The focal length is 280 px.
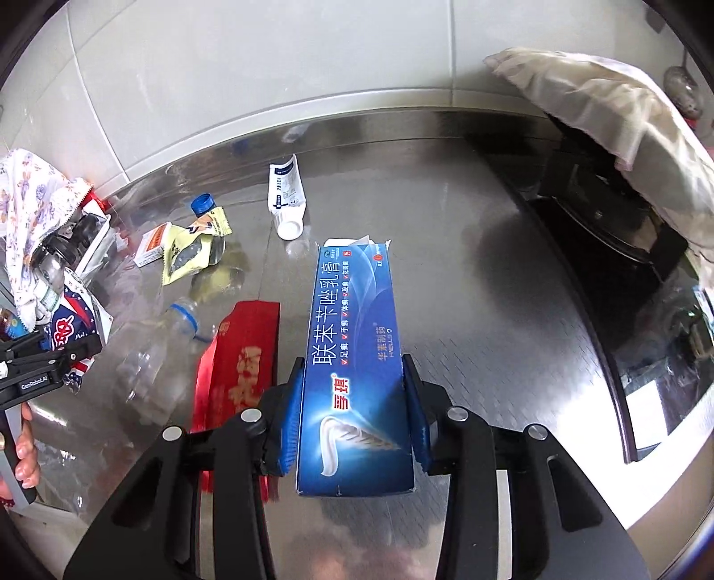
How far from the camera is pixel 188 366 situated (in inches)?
7.14

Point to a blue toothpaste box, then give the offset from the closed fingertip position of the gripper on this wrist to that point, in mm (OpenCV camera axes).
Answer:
[355,357], offset (-2, -11, -21)

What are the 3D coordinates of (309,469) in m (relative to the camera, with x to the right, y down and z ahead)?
(-0.016, 0.058, 0.077)

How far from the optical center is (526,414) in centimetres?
13.5

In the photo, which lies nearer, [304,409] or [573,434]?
[304,409]

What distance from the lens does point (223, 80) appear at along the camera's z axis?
26.6 cm

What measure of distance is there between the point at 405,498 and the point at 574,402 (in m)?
0.127

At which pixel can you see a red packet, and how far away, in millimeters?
(237, 357), 169 millimeters

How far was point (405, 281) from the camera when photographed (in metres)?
0.206

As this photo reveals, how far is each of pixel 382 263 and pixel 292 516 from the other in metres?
0.156

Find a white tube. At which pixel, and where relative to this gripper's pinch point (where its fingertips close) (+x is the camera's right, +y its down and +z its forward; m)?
[286,196], offset (-0.080, -0.142, 0.154)

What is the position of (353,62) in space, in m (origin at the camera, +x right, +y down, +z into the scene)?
(-0.006, -0.311, 0.274)

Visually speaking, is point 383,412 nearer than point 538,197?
Yes

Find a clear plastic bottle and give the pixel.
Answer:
(165, 344)

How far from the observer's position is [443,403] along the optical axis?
0.082 metres

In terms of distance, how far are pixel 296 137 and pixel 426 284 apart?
304mm

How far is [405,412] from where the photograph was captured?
92 millimetres

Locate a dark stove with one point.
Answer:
[624, 232]

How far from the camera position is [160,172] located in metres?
0.354

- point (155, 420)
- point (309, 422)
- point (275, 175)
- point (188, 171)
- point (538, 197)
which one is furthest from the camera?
point (188, 171)

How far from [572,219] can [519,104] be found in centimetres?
23.9

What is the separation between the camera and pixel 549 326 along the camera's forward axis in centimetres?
16.7
